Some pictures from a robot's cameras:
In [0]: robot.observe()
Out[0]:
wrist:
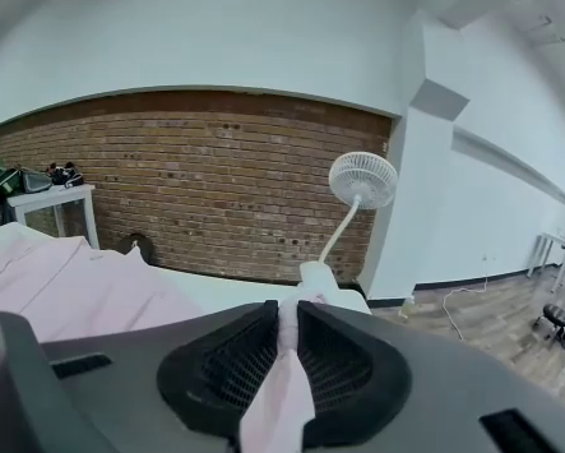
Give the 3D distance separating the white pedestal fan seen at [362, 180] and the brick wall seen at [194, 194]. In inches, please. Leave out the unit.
47.4

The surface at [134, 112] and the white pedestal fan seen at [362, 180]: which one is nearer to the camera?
white pedestal fan seen at [362, 180]

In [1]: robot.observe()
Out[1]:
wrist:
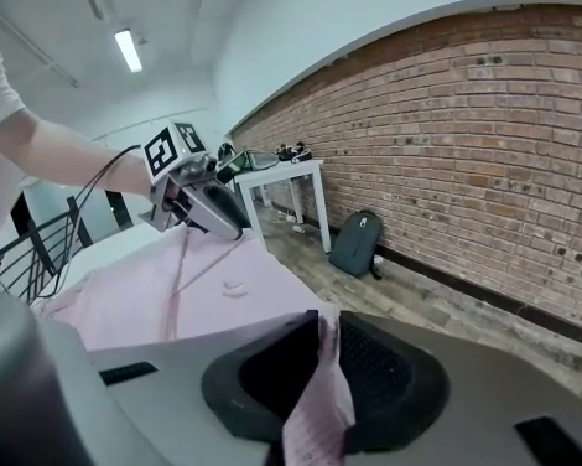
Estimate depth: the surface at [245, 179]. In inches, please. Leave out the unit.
45.5

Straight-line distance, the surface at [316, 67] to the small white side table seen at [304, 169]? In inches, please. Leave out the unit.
28.9

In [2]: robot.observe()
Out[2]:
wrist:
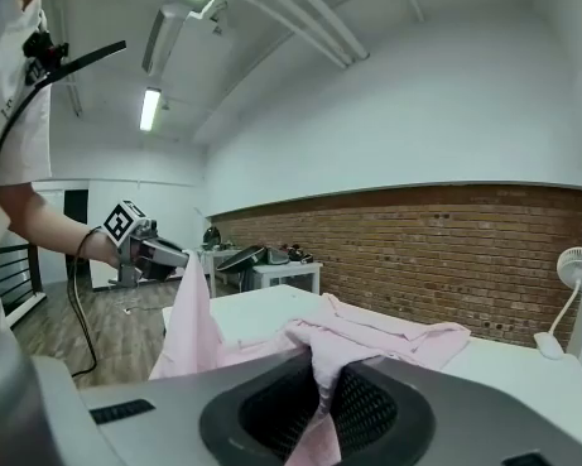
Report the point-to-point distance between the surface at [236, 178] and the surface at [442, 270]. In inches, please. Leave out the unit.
120.5

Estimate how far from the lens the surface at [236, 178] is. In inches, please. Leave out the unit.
122.7

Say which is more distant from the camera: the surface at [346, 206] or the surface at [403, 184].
surface at [346, 206]

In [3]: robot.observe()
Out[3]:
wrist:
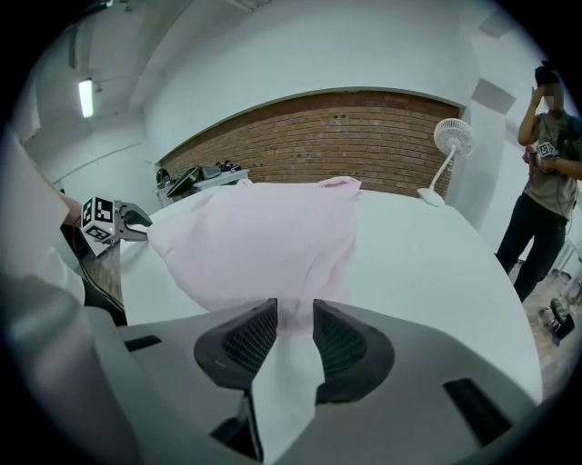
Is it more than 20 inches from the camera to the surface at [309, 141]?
yes

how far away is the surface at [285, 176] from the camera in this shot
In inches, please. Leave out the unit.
59.3

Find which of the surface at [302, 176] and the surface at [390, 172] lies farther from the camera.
surface at [302, 176]

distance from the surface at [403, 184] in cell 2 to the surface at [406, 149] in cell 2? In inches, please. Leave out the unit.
10.7

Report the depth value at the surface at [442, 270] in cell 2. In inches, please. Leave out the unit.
42.8

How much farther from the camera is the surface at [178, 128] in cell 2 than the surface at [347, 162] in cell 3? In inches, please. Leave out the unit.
94.7

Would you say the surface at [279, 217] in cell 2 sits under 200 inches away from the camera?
yes

